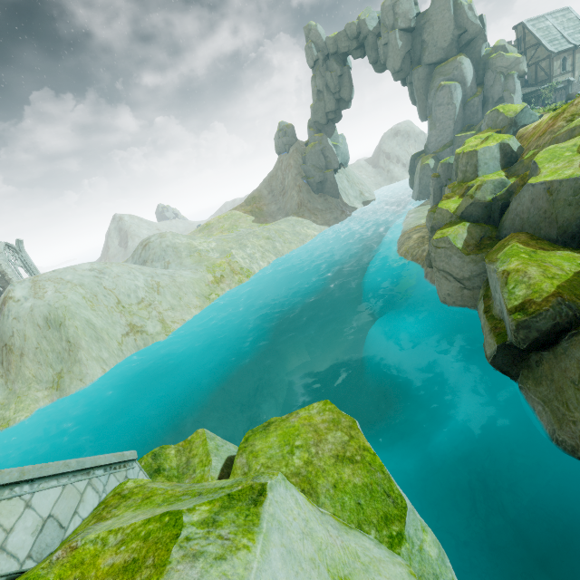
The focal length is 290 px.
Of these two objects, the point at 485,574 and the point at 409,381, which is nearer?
the point at 485,574

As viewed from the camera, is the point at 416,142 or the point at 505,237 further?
the point at 416,142

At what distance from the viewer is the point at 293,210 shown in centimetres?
5172

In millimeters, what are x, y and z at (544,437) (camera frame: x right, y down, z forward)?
(8814, 5106, 10055)

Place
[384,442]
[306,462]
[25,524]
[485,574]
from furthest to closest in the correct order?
[384,442]
[485,574]
[306,462]
[25,524]

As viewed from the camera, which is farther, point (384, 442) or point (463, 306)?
point (463, 306)

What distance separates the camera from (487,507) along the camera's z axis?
9922 millimetres

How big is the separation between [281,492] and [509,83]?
178 feet

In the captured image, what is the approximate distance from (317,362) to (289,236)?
71.3 feet

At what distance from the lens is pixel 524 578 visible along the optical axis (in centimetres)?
858

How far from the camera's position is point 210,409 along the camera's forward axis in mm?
22969

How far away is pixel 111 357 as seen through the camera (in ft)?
81.1

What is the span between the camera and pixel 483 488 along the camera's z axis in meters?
10.4

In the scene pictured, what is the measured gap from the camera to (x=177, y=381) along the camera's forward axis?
23.8m

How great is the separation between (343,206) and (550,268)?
47.0 metres

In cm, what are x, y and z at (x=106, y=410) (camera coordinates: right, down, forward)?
(-1413, 932, 2233)

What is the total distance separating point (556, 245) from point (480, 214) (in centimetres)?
517

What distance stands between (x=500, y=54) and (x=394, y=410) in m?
48.5

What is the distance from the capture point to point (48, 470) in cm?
413

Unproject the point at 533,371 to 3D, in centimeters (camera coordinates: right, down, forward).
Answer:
(855, 285, 1020)

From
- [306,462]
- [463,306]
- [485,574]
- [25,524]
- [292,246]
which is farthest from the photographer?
[292,246]

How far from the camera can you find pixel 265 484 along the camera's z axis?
426cm

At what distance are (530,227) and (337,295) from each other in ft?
81.1
